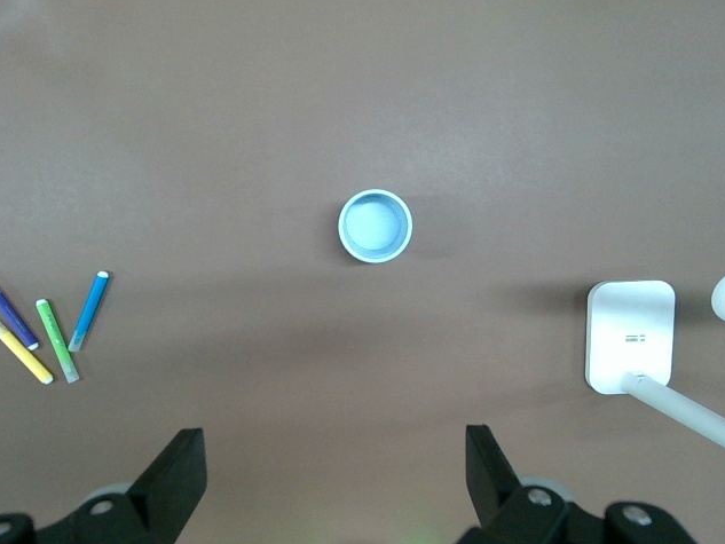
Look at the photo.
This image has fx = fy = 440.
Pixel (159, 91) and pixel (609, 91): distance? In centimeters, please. They're about 62.5 centimeters apart.
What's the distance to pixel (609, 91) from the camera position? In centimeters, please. It's 60.1 centimeters away.
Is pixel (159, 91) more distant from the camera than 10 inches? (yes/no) yes
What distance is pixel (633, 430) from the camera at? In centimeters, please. It's about 66.7 centimeters away.
